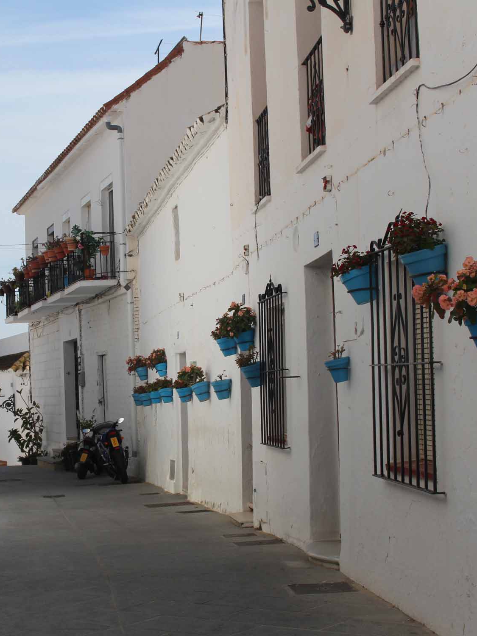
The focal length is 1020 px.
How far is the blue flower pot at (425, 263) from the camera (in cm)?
560.2
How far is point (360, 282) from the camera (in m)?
6.94
